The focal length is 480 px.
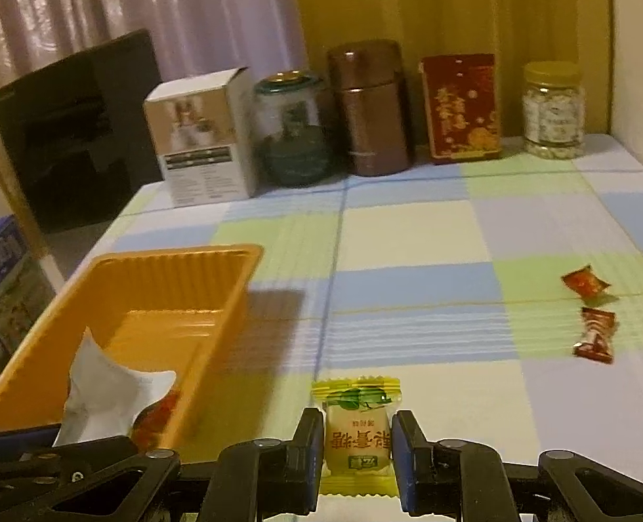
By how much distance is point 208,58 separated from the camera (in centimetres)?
157.9

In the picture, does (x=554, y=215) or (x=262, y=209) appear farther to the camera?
(x=262, y=209)

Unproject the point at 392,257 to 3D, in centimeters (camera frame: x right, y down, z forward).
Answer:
(7.9, -0.4, 54.7)

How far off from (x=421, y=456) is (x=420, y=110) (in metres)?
0.718

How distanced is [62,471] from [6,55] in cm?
205.7

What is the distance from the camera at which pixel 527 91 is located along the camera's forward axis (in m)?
0.672

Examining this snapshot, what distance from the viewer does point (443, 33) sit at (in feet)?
2.297

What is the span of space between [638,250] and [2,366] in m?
1.116

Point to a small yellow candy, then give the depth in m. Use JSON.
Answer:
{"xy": [359, 428], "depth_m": 0.135}

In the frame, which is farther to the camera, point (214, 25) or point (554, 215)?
point (214, 25)

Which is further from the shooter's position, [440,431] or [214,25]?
[214,25]

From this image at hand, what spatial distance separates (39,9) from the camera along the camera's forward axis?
144.9 centimetres

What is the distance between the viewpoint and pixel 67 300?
470 mm

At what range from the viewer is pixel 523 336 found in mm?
400

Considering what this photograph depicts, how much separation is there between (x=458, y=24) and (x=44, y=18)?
62.16 inches

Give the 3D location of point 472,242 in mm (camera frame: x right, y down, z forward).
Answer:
(171, -23, 541)

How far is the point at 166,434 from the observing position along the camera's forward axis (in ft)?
0.986

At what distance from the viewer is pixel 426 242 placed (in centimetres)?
55.7
